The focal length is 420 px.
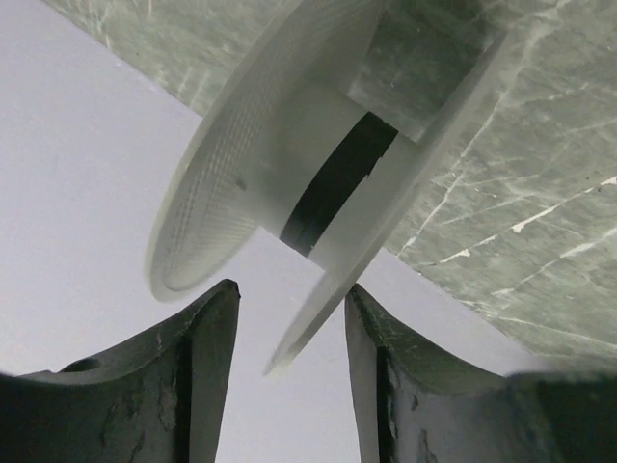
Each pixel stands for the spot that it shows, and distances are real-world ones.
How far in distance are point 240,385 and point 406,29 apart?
0.345m

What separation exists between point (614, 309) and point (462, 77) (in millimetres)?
232

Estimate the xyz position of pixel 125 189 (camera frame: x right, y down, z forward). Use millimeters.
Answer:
(-196, -45, 444)

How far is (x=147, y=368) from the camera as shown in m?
0.070

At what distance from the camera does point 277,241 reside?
46.0cm

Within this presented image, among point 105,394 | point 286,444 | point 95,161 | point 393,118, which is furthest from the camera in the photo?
point 95,161

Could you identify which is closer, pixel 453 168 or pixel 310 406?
pixel 453 168

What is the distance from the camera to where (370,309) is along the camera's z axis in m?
0.109

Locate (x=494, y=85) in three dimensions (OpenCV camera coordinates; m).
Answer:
(0.106, -0.083, 0.237)

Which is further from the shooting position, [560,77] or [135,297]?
[135,297]

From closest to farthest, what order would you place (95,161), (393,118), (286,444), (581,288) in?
1. (393,118)
2. (581,288)
3. (286,444)
4. (95,161)

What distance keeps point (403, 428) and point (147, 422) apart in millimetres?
40

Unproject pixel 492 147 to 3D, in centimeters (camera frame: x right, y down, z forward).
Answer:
(12.0, -5.5, 27.2)

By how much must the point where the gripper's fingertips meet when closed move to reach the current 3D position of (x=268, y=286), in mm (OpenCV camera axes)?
(-37, 41, 296)

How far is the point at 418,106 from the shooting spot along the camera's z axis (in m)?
0.282

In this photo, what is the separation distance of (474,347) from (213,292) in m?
0.422

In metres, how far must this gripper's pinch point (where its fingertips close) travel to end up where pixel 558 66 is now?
0.177

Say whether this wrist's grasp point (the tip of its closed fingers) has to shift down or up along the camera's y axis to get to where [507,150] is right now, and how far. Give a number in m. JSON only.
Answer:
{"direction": "up", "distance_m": 0.070}

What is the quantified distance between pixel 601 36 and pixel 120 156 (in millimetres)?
430

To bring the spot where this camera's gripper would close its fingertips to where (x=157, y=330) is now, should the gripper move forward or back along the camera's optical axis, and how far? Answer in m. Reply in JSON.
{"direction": "back", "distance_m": 0.057}

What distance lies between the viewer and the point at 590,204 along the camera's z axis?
0.862 feet

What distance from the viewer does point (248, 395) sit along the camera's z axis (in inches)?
16.25

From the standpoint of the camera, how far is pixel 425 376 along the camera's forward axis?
2.56 inches

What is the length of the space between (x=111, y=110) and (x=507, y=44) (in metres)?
0.410

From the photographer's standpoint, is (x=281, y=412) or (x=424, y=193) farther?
(x=281, y=412)

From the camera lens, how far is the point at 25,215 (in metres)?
0.418

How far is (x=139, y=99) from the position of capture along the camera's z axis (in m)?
0.473
